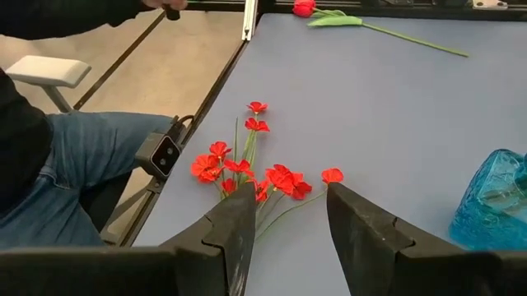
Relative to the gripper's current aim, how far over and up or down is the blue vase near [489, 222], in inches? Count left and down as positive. (-6.6, +2.9)
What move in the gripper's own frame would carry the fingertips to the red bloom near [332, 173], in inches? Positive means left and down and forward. (-2.6, +3.2, +7.3)
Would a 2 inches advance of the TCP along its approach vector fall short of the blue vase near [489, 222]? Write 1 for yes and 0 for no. 1
